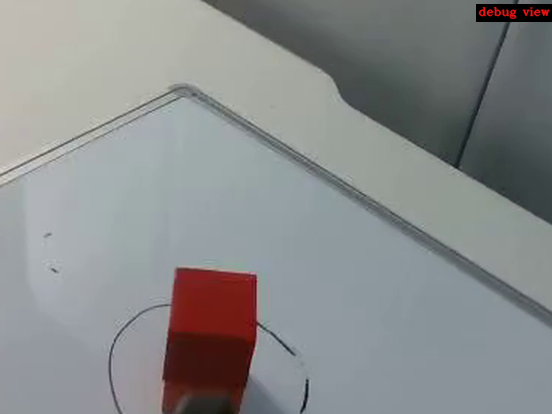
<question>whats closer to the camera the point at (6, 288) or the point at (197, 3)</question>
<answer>The point at (6, 288)</answer>
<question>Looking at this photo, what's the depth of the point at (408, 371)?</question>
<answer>64 centimeters</answer>
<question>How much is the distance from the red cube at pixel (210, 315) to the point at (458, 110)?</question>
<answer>47 centimeters</answer>
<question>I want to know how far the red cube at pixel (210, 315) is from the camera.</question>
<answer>51 centimeters</answer>
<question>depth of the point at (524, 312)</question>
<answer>71 centimeters</answer>
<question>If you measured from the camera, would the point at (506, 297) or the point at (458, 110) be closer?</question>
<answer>The point at (506, 297)</answer>
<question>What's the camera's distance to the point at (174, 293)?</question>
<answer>53 centimeters</answer>
